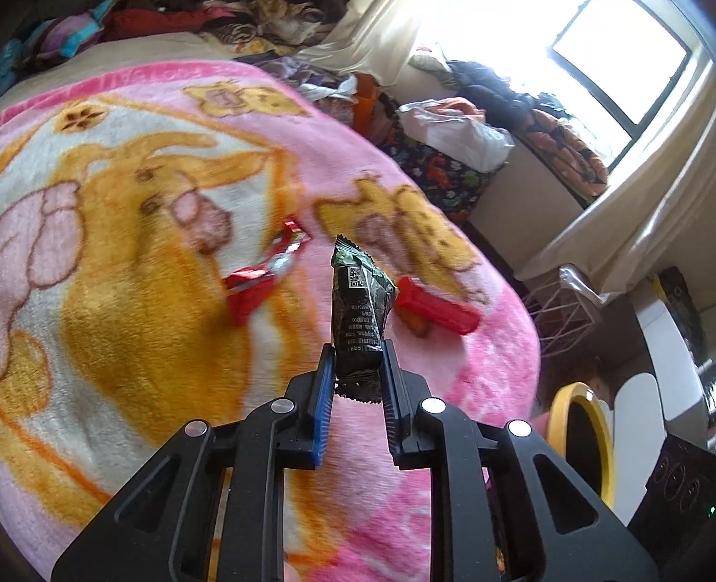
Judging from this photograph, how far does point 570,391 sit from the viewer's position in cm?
25.8

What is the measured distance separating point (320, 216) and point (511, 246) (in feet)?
4.66

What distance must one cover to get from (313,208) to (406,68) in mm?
1612

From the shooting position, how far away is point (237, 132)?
298 mm

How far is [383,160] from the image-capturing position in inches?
15.70

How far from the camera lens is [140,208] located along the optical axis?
17.1cm

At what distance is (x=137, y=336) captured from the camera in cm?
11.9

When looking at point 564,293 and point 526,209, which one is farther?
point 526,209

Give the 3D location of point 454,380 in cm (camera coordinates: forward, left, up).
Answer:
(23.4, -8.6, -8.0)

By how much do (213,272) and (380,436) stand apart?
0.15 m

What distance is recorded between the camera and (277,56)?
1021 mm

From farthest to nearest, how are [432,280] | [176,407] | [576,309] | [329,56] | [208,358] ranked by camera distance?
[329,56] → [576,309] → [432,280] → [208,358] → [176,407]

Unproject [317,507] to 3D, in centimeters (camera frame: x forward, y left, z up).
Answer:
(12.5, 2.2, -12.3)

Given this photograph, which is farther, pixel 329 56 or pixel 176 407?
pixel 329 56

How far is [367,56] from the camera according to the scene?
3.869ft

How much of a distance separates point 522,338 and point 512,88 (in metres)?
1.49

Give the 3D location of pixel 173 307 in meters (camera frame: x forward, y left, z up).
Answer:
(0.139, 0.107, -0.010)

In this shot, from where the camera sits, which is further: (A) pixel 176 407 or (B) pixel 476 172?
(B) pixel 476 172

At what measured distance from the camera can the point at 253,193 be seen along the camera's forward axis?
0.24 meters

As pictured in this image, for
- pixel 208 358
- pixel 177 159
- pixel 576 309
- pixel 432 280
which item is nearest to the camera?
pixel 208 358

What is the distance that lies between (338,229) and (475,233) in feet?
4.63

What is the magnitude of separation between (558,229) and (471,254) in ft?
3.93

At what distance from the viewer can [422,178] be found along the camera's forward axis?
108.7 centimetres
